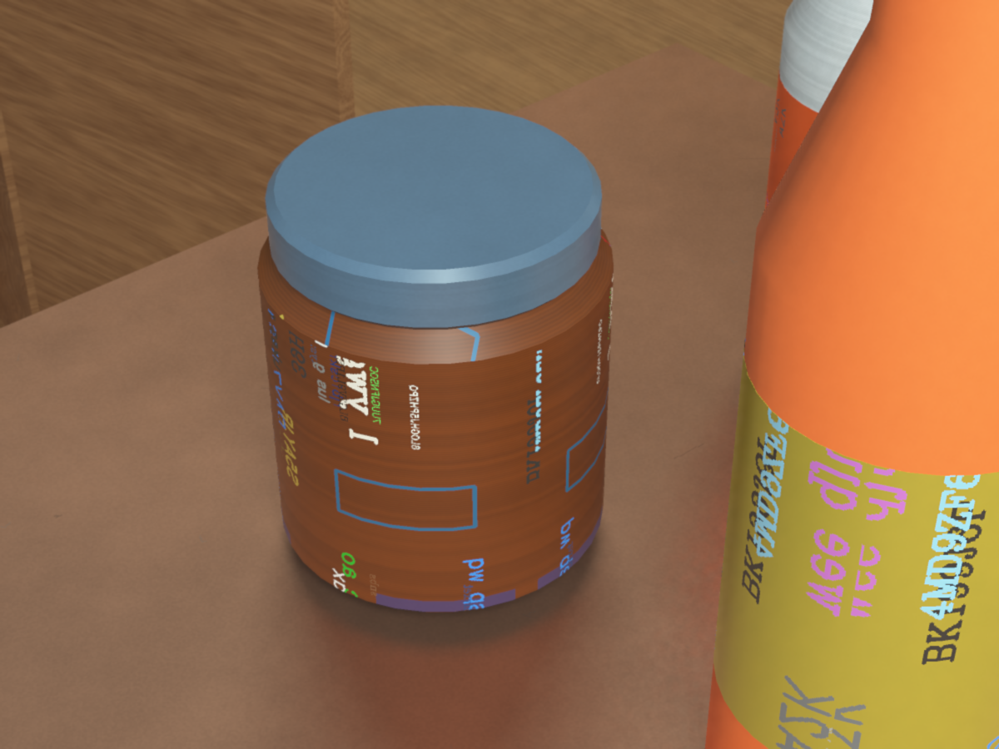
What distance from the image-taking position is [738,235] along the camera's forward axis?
555 mm

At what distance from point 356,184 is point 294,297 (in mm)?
29

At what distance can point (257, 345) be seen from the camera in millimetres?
509

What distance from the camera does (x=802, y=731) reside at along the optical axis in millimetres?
328

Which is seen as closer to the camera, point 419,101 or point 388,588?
point 388,588

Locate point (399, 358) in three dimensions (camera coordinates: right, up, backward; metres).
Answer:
(-0.021, 0.003, -0.372)

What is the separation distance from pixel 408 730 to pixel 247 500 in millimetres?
89

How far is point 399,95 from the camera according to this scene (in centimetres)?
253.0

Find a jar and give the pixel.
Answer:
(438,354)

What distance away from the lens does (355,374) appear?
0.38m

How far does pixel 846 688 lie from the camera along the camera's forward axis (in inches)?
12.46

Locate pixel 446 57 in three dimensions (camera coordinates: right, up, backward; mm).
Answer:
(-78, 464, -2622)

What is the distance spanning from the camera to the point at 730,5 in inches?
108.73

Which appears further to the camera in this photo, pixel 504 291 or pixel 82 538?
pixel 82 538

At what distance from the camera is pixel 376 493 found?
39.6cm

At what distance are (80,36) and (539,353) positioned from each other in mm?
953

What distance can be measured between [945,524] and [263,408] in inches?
9.40

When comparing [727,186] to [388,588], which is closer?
[388,588]
